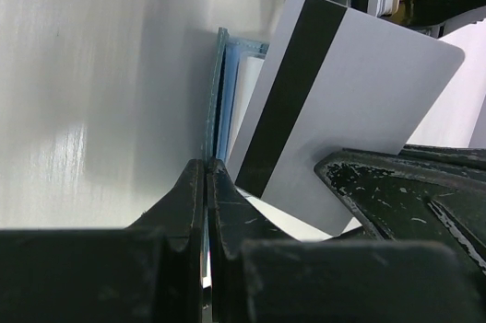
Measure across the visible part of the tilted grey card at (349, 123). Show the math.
True size ≈ 5.5 cm
Edges: (255, 88), (404, 144)
Size in pixels = √((404 − 255)² + (144 − 88)²) = 159 px
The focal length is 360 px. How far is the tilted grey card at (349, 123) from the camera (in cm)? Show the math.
Depth = focal length × true size ÷ size in pixels = 360 × 5.5 ÷ 159 = 12.5 cm
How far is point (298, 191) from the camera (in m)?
0.145
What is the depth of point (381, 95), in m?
0.119
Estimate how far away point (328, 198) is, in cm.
14.3
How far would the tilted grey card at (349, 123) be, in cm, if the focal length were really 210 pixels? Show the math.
Depth = focal length × true size ÷ size in pixels = 210 × 5.5 ÷ 159 = 7.3 cm
